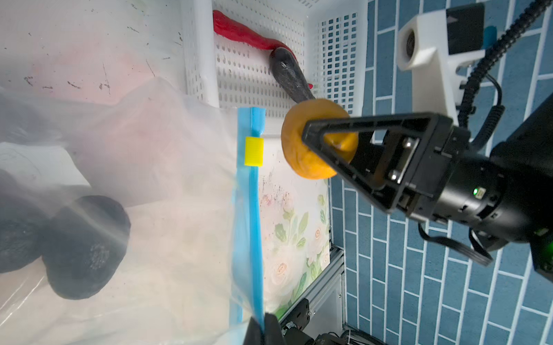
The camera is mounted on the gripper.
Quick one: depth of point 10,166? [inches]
approx. 7.1 inches
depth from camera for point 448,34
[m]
approx. 0.174 meters
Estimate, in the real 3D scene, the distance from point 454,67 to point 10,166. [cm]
approx. 35.3 centimeters
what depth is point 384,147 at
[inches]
approx. 6.5 inches
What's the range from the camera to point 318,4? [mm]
approx. 452 millimeters
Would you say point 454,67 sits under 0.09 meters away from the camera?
no
